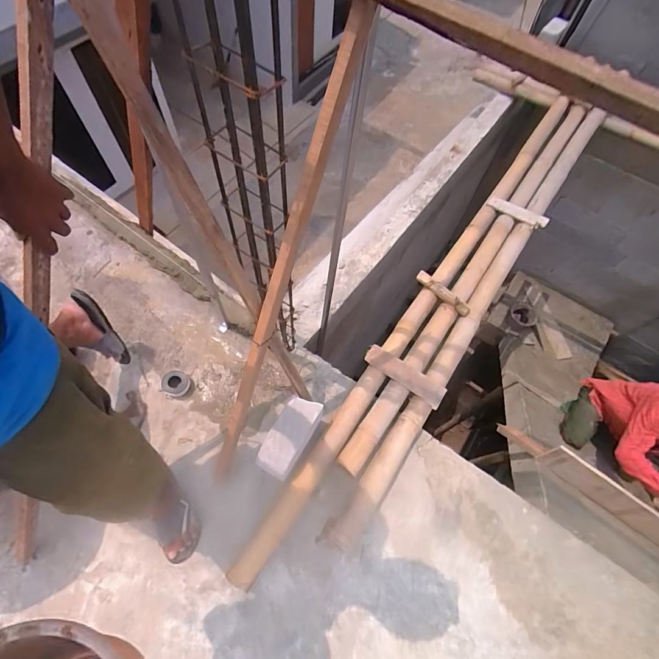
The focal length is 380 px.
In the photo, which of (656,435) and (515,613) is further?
(656,435)

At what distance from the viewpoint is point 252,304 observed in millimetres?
882

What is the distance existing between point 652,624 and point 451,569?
0.643 meters

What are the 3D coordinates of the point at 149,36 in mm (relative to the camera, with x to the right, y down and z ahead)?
(-302, -491, 632)

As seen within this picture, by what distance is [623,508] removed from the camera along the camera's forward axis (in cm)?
156.8

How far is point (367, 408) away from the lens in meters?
1.302

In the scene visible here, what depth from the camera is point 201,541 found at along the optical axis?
112.8 centimetres

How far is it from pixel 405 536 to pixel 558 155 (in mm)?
1882

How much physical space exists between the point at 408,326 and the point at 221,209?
85.1cm

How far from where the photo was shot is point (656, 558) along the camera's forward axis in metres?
1.475

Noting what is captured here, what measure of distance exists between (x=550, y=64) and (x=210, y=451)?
1.295 meters

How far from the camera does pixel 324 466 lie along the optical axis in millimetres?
1210

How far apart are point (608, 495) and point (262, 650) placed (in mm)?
1460

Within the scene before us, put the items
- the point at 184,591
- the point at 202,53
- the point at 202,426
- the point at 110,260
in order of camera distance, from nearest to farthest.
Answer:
the point at 202,53 < the point at 184,591 < the point at 202,426 < the point at 110,260

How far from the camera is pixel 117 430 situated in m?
0.598

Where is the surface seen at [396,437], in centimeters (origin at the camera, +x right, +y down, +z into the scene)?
(22.2, 36.0, 125.7)

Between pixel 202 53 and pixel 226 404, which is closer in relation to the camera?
pixel 202 53

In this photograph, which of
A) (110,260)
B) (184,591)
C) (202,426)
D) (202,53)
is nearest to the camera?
(202,53)

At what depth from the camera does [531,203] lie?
1873 mm

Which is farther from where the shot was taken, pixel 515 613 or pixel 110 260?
pixel 110 260

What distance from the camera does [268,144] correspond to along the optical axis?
2.234 feet

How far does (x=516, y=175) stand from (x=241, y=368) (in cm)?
170.3

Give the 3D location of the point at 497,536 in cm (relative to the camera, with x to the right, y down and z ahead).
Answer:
(53.1, 65.3, 119.0)
